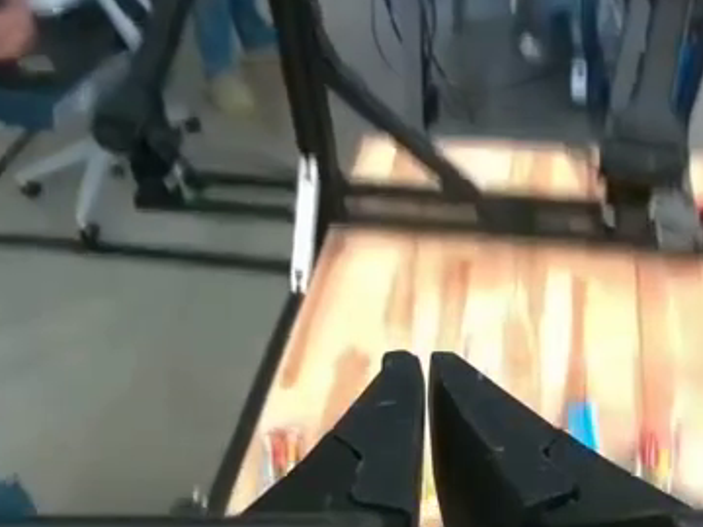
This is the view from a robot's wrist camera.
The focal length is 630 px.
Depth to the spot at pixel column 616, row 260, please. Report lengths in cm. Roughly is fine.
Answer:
73 cm
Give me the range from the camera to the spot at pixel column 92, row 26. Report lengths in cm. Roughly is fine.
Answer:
181 cm
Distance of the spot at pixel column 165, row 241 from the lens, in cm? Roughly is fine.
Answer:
209 cm
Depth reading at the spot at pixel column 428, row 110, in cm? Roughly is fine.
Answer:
194 cm
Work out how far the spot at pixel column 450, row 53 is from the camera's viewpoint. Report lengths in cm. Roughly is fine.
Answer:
250 cm
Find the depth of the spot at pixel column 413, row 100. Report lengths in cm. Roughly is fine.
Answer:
191 cm
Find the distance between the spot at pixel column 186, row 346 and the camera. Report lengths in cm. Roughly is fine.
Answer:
179 cm
